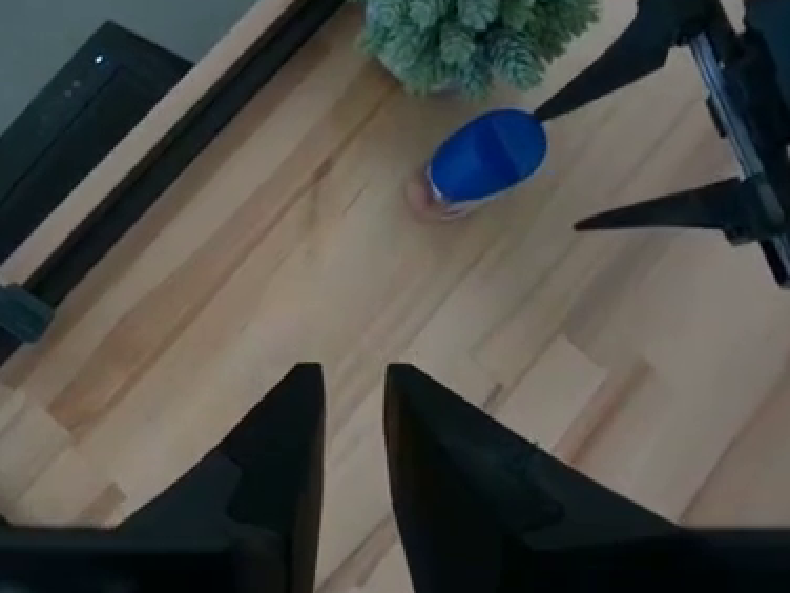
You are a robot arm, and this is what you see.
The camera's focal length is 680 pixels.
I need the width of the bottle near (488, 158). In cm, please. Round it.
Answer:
4 cm
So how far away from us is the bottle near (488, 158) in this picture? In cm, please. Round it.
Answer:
36 cm
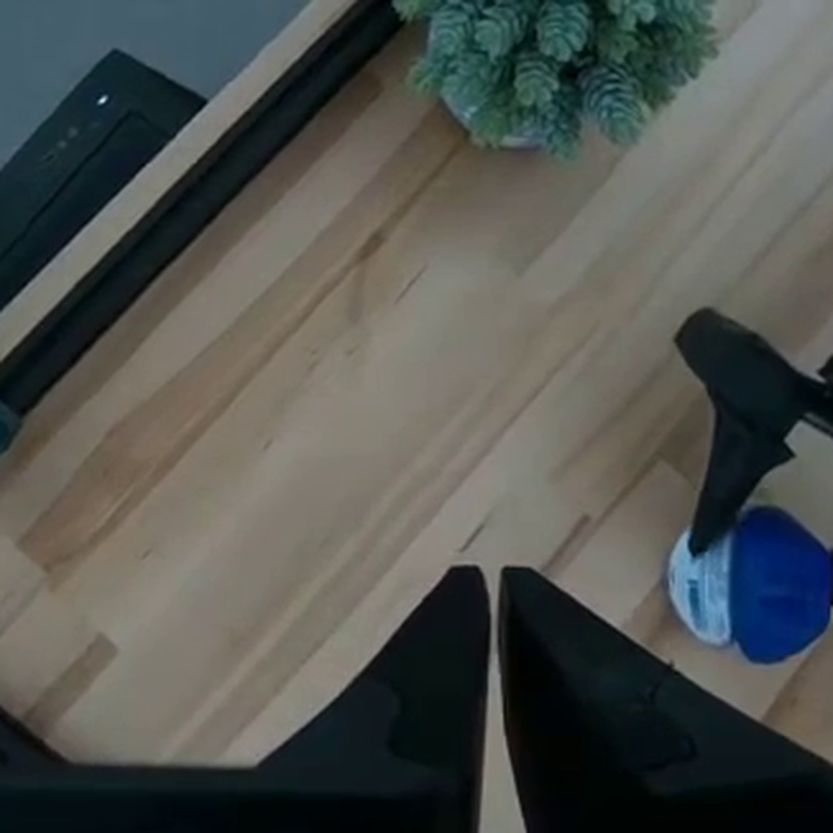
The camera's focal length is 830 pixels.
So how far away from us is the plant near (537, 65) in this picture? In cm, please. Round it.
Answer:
33 cm
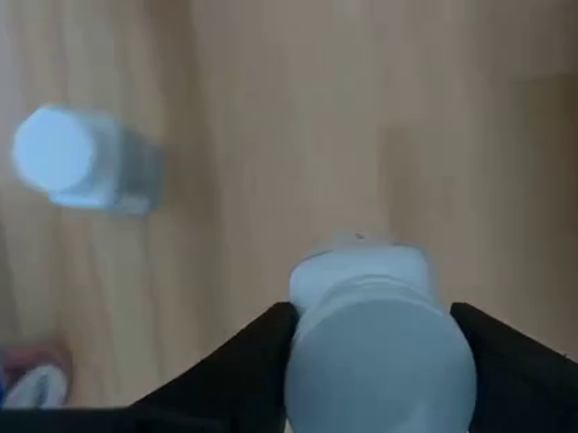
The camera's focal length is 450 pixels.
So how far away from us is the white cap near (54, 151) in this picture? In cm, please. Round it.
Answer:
21 cm
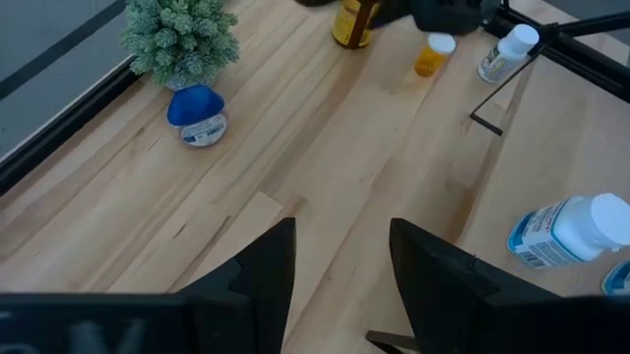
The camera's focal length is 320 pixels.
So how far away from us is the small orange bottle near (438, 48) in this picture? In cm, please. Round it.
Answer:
51 cm
